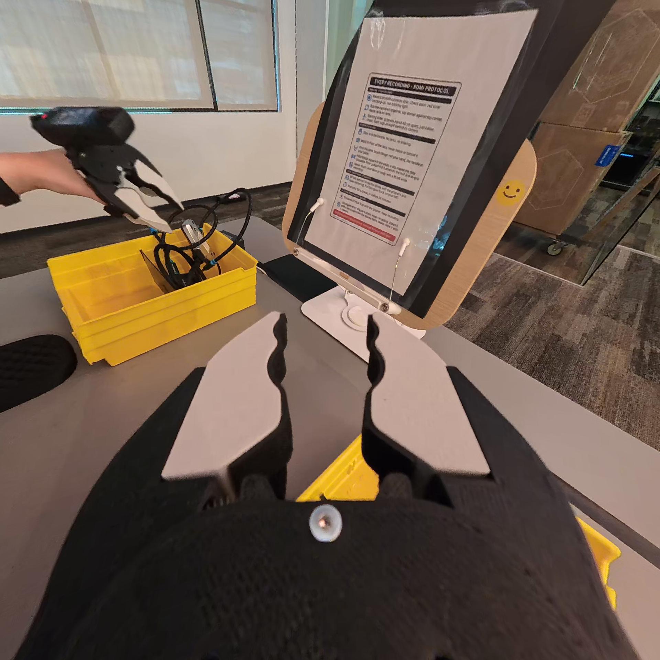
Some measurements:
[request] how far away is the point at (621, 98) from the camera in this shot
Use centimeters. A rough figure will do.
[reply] That's 185 centimetres.
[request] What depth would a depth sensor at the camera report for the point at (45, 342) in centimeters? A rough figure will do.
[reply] Roughly 45 centimetres.
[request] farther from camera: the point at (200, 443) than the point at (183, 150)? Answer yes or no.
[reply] no
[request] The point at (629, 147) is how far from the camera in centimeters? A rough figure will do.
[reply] Approximately 372 centimetres.
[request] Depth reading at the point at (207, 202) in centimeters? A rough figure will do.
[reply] That's 292 centimetres.
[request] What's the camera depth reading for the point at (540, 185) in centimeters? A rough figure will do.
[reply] About 232 centimetres from the camera.
